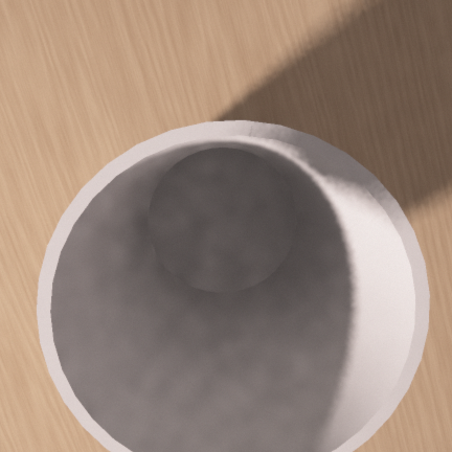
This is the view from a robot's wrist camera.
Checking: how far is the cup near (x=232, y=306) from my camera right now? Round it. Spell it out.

twenty-four centimetres

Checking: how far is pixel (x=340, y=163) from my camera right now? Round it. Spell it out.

fourteen centimetres

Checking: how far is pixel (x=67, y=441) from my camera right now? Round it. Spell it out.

twenty-seven centimetres

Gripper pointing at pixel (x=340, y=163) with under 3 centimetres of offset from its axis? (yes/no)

no

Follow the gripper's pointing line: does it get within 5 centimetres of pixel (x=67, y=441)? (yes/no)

no

